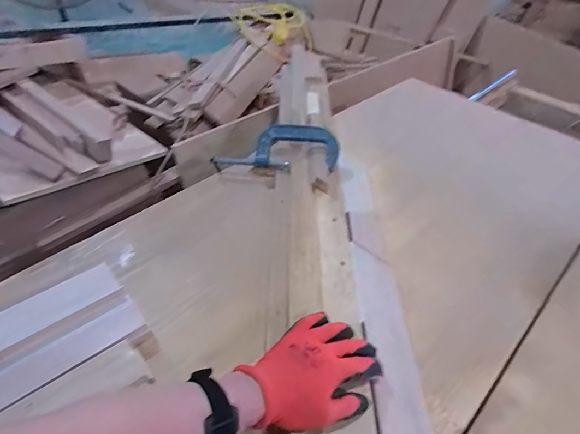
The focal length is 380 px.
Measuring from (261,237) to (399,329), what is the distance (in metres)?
0.261

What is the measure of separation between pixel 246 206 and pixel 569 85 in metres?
2.071

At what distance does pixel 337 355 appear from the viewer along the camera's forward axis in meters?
0.462

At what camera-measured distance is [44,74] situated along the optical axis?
4.200 ft

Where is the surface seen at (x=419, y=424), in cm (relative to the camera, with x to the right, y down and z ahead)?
(15.6, 25.1, 46.3)

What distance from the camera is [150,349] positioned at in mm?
526

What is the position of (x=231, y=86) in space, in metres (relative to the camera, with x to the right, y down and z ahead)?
(-0.220, -0.490, 1.438)

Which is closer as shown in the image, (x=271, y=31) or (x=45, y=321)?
(x=45, y=321)

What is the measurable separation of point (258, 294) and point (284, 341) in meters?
0.125

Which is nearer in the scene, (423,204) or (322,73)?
(423,204)

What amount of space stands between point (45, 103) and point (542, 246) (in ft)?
4.205

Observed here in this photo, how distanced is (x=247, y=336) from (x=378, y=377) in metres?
0.182

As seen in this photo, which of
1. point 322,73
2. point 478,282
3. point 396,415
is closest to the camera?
point 396,415

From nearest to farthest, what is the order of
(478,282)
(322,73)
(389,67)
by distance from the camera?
(478,282)
(322,73)
(389,67)

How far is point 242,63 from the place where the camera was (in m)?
1.552

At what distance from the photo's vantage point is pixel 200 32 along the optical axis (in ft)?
5.606

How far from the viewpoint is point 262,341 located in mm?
528

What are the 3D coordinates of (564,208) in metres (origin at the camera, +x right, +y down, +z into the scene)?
(0.571, -0.018, 0.799)

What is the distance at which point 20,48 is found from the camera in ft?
3.616

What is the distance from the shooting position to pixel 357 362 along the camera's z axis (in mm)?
463

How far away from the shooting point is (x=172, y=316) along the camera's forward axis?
574mm

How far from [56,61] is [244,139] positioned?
0.698m

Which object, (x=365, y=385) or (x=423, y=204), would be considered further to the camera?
(x=423, y=204)
